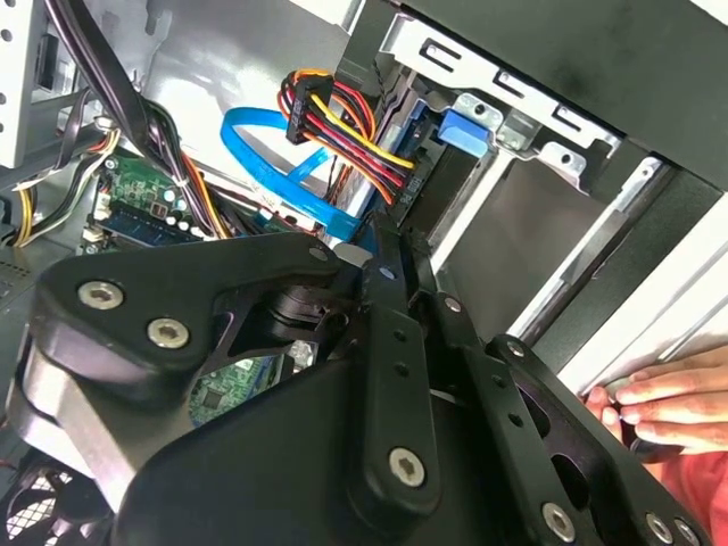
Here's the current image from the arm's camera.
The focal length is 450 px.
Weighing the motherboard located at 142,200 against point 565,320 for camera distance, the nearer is point 565,320.
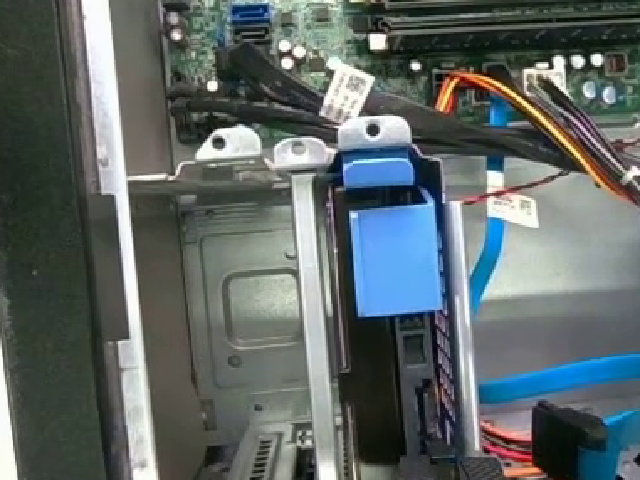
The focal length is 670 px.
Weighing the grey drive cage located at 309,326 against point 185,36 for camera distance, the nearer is the grey drive cage located at 309,326.
